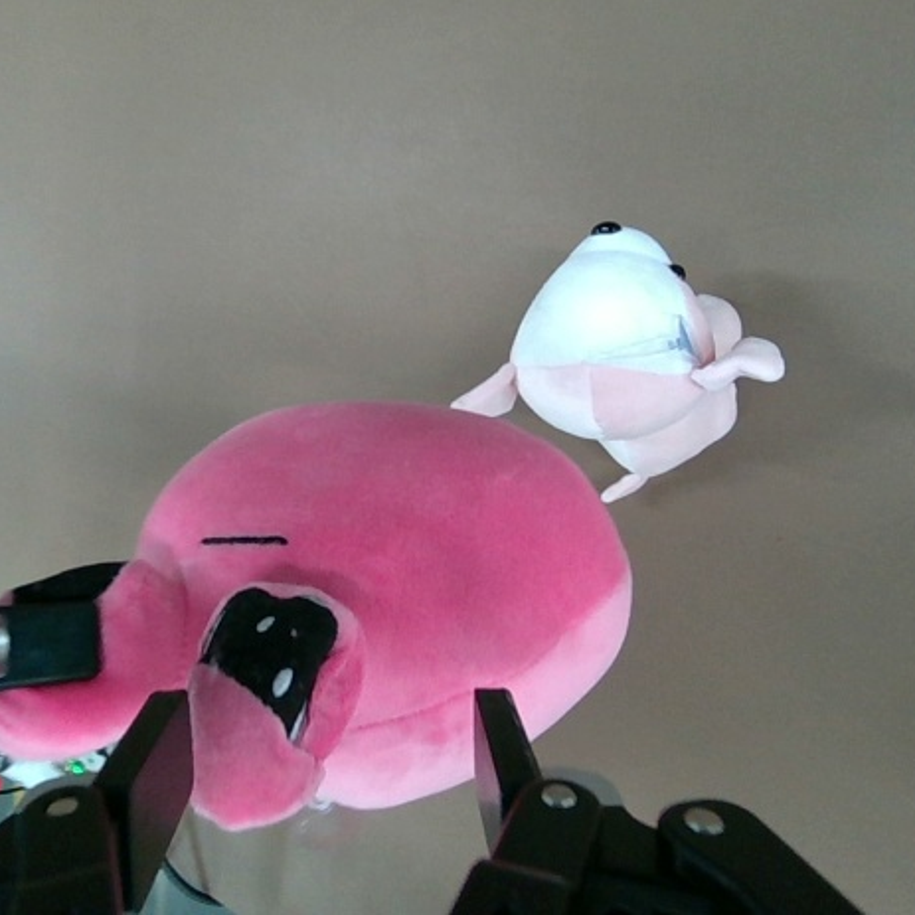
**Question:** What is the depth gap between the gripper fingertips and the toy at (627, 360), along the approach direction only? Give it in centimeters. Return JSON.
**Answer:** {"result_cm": 22}

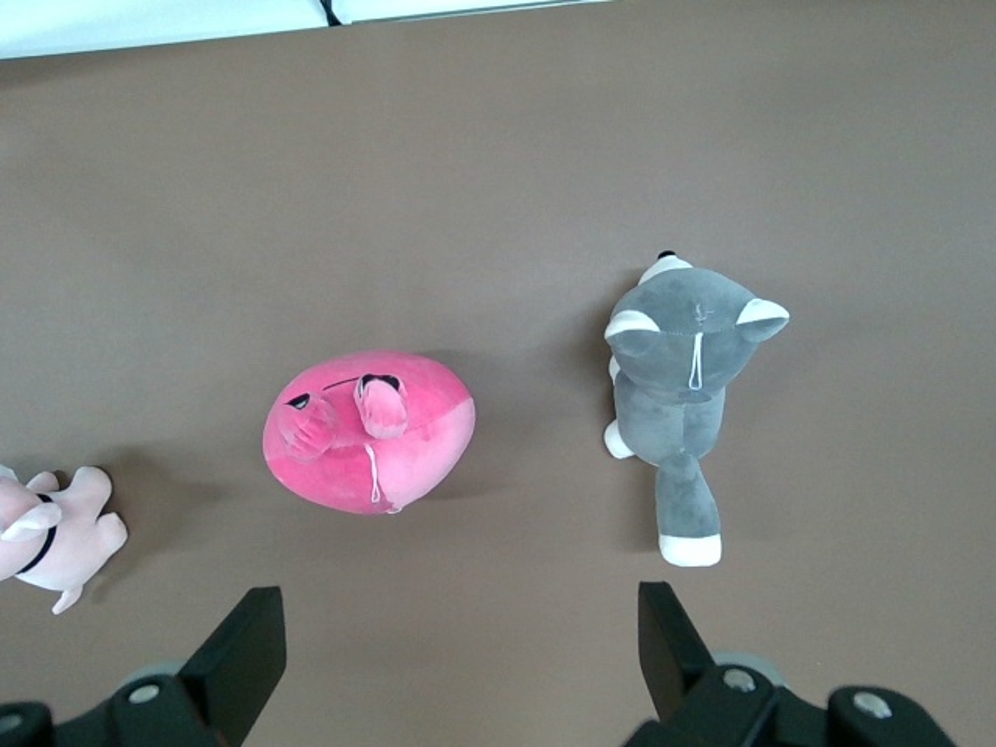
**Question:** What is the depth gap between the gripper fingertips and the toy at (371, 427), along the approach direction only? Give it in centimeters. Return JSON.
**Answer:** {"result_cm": 29}

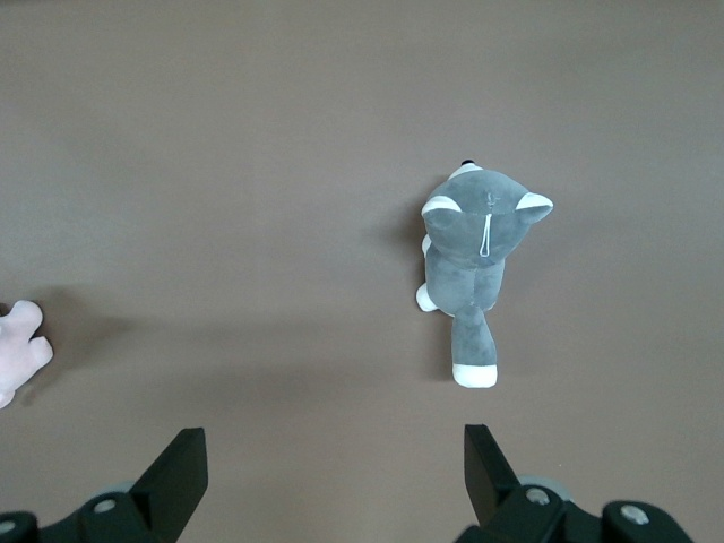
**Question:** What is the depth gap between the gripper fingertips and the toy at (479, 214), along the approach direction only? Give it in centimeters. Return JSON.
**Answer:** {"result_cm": 31}

